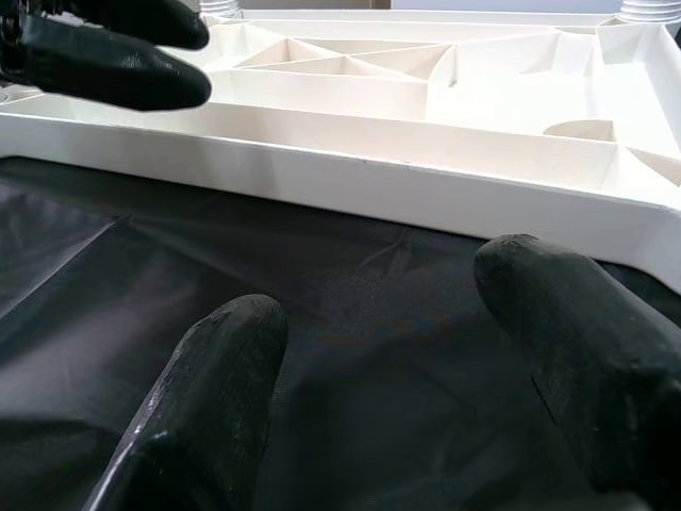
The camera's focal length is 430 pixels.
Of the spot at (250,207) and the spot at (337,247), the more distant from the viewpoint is the spot at (250,207).
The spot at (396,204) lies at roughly 6.9 inches from the camera.
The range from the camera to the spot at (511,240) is 3.6 inches.
